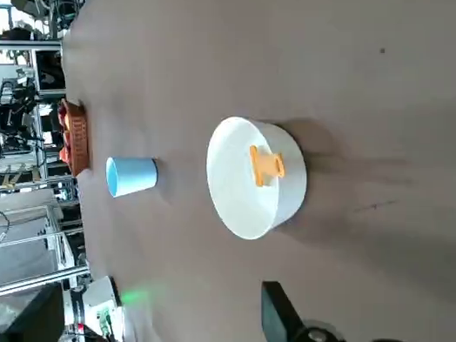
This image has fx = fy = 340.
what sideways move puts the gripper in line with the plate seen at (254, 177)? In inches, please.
Right 3.2 inches.
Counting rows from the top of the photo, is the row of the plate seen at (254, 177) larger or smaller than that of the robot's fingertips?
Smaller.
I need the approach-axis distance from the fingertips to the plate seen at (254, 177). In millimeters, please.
199 millimeters.
